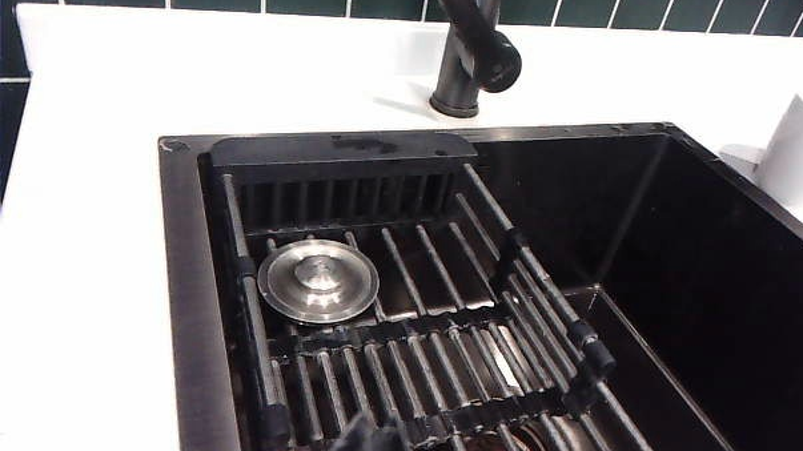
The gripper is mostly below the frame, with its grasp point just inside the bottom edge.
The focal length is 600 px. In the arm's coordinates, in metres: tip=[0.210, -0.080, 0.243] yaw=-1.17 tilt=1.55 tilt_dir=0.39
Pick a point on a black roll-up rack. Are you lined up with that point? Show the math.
Black roll-up rack: at (414, 343)
Spot straight below the gripper: below the picture
Gap right in the picture ≈ 0.022 m
Gap up in the picture ≈ 0.248 m
Picture right, in the arm's axes = (cos(yaw), sin(yaw)) = (cos(-1.17), sin(-1.17)) = (0.390, -0.921)
Picture up, in the arm's axes = (-sin(yaw), cos(yaw)) = (0.921, 0.390)
Move = gap right × picture right + gap up × picture up = 0.022 × (0.390, -0.921) + 0.248 × (0.921, 0.390) = (0.237, 0.076) m
Goal = tip + move = (0.210, -0.080) + (0.237, 0.076) = (0.447, -0.004) m
Length of the move = √(0.237² + 0.076²) = 0.249 m
Lined up (within 0.02 m)? 0.249 ≥ 0.02, so no
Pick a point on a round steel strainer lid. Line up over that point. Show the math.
Round steel strainer lid: at (317, 281)
Spot straight below the gripper: below the picture
Gap right in the picture ≈ -0.052 m
Gap up in the picture ≈ 0.275 m
Picture right, in the arm's axes = (cos(yaw), sin(yaw)) = (cos(-1.17), sin(-1.17)) = (0.390, -0.921)
Picture up, in the arm's axes = (-sin(yaw), cos(yaw)) = (0.921, 0.390)
Move = gap right × picture right + gap up × picture up = -0.052 × (0.390, -0.921) + 0.275 × (0.921, 0.390) = (0.233, 0.155) m
Goal = tip + move = (0.210, -0.080) + (0.233, 0.155) = (0.443, 0.075) m
Length of the move = √(0.233² + 0.155²) = 0.280 m
Lined up before moving (within 0.02 m)? 0.280 ≥ 0.02, so no
